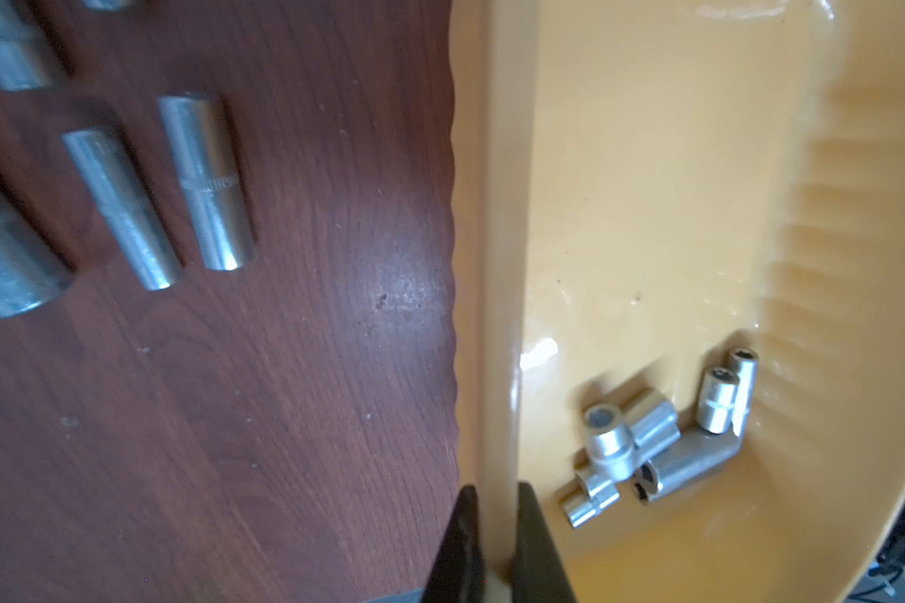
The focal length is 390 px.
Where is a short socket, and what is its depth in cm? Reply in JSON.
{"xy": [718, 383], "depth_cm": 18.6}
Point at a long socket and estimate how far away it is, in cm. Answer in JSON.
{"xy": [95, 150], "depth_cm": 11.0}
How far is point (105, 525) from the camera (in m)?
0.184
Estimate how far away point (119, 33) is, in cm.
10.7
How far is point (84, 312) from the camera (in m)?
0.138
